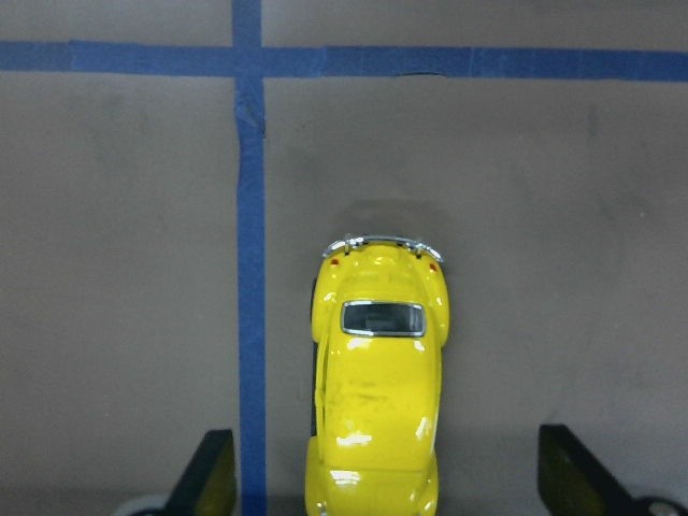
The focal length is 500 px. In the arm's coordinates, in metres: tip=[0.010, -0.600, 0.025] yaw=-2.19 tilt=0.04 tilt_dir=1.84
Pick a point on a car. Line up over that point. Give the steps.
Car: at (381, 298)
Spot straight below the gripper: (383, 438)
Offset right in the picture ≈ 0.000 m
Offset up in the picture ≈ 0.045 m
Picture right, in the arm's axes = (cos(yaw), sin(yaw)) = (cos(-2.19), sin(-2.19)) = (-0.580, -0.814)
Picture up, in the arm's axes = (-sin(yaw), cos(yaw)) = (0.814, -0.580)
Move = offset right × picture right + offset up × picture up = 0.000 × (-0.580, -0.814) + 0.045 × (0.814, -0.580) = (0.037, -0.026) m
Target = tip + move = (0.010, -0.600) + (0.037, -0.026) = (0.047, -0.626) m
Length of the move = √(0.037² + (-0.026)²) = 0.045 m
Already lined up (within 0.02 m)? 0.045 ≥ 0.02, so no
